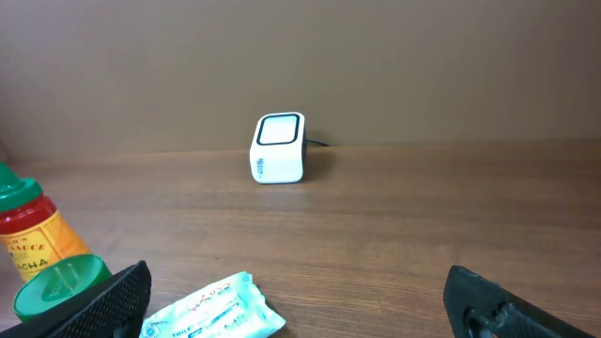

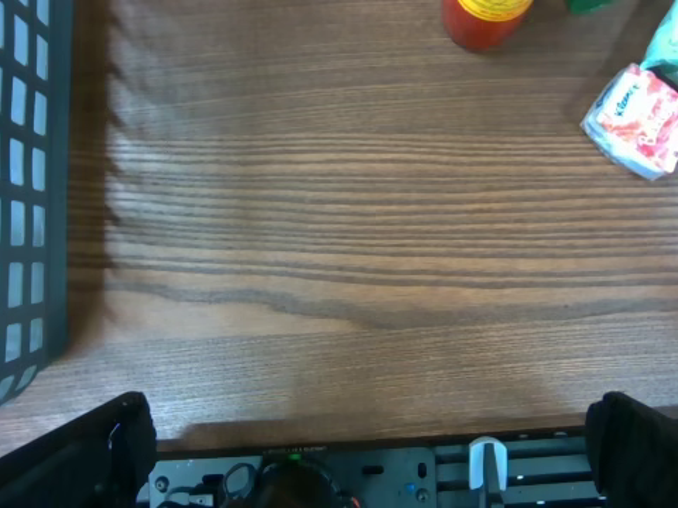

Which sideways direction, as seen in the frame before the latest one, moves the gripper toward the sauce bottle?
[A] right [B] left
[B]
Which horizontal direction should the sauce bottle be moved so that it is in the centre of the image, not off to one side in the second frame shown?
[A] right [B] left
[B]
